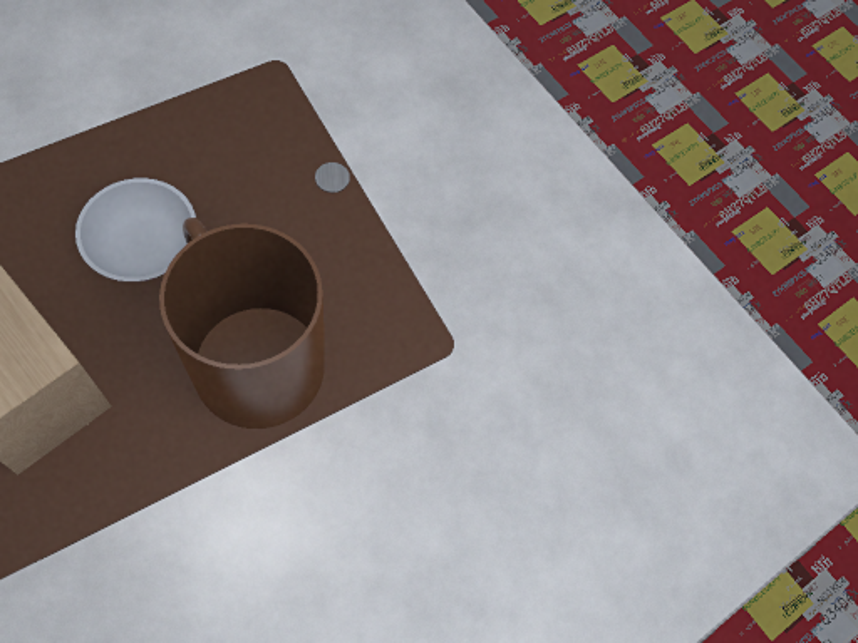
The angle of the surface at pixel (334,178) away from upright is 90 degrees.
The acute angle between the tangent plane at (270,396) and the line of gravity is 0 degrees.
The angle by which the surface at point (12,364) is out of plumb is 90 degrees.
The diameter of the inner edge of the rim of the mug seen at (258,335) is 8.2 cm.
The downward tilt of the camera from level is 66 degrees.
